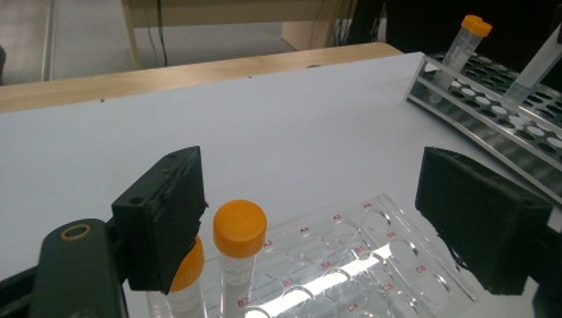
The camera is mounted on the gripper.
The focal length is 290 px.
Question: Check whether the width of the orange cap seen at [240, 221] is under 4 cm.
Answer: Yes.

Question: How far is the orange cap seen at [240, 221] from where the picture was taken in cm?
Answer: 11.0 cm.

